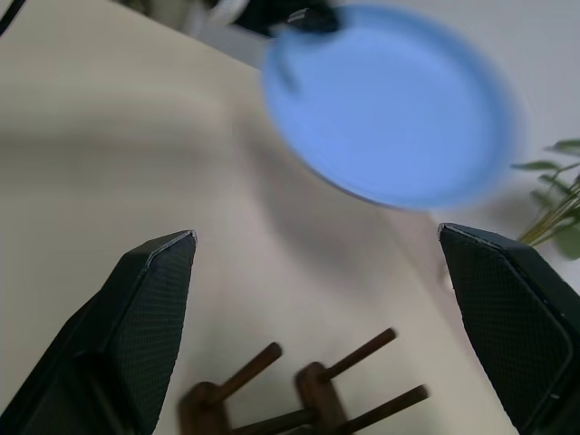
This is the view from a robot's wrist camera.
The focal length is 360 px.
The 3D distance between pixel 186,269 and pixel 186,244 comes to 7 mm.
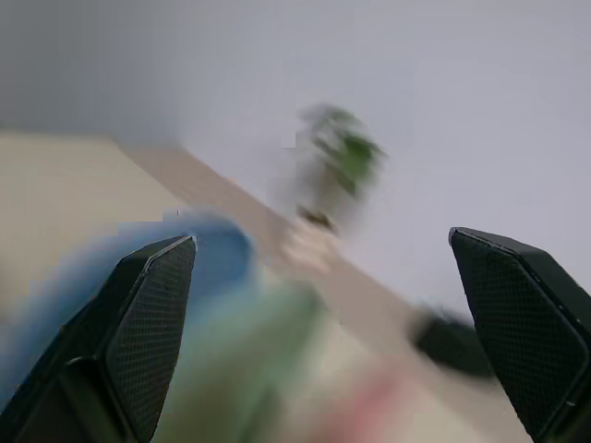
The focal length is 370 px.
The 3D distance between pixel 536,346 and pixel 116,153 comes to 873 mm.
